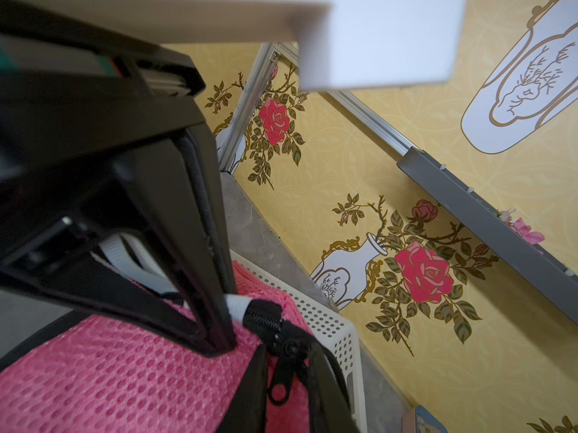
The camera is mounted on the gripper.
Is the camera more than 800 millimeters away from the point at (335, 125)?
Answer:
No.
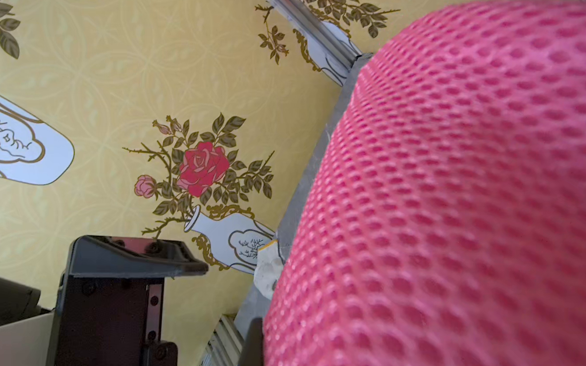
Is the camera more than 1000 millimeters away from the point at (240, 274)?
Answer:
No.
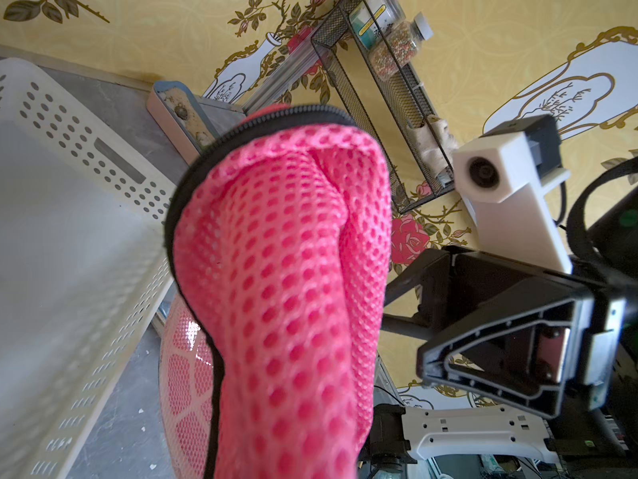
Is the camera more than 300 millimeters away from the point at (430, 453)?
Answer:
Yes.
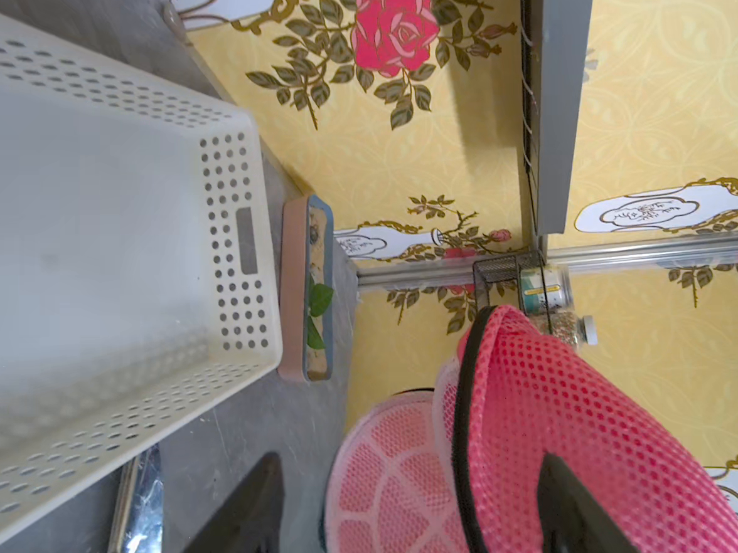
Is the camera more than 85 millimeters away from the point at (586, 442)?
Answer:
Yes.
